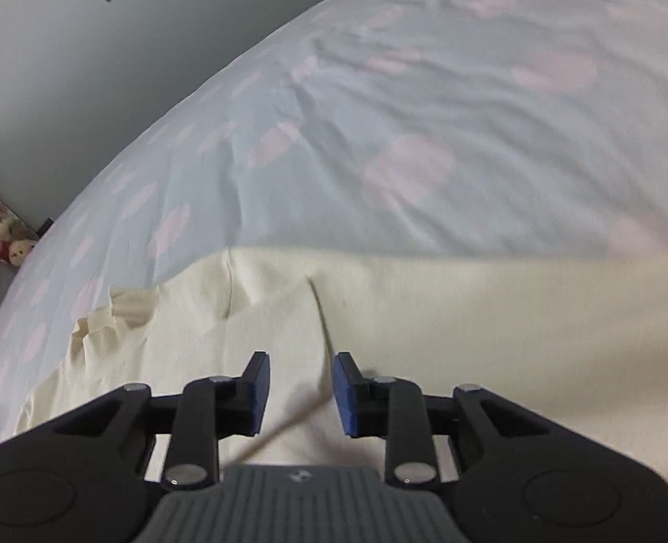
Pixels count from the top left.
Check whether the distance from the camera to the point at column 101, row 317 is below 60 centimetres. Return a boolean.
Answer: True
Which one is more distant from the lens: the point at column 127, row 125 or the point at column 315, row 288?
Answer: The point at column 127, row 125
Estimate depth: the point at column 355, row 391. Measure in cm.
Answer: 9.9 centimetres
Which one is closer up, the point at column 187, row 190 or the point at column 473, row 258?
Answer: The point at column 473, row 258
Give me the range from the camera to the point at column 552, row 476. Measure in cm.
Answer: 5.2 centimetres
